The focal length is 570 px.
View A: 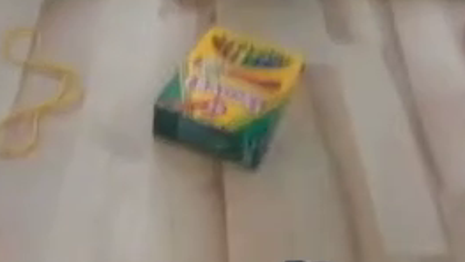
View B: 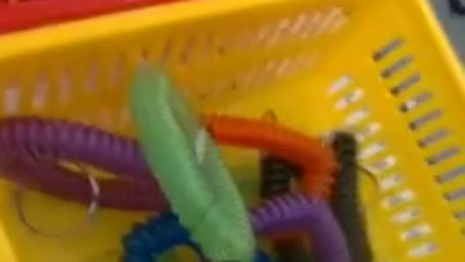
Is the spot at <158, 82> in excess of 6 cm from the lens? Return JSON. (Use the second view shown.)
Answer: {"estimate": true}
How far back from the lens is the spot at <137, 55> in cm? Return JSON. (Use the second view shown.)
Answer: {"estimate_cm": 15.3}
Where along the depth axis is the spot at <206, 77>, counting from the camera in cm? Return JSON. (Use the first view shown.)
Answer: {"estimate_cm": 38.7}
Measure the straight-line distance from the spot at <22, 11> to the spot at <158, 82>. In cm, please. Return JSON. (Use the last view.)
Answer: {"estimate_cm": 3.5}
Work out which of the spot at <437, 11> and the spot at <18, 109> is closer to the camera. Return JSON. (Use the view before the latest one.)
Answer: {"estimate": "spot at <18, 109>"}
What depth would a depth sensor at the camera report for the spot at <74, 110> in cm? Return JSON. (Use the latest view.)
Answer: {"estimate_cm": 15.8}
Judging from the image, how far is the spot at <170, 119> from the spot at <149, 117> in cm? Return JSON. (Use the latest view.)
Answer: {"estimate_cm": 0.5}
